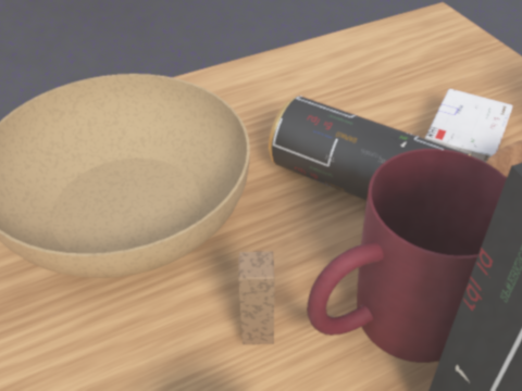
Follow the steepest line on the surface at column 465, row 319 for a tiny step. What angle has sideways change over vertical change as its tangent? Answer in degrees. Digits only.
0
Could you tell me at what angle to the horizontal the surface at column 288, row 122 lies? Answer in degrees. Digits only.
35
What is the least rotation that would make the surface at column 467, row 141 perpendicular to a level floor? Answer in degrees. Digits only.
89
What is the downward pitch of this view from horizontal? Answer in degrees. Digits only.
45
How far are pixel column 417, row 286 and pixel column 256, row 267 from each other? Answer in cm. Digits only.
8.1
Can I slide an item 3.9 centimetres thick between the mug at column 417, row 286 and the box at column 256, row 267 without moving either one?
No.
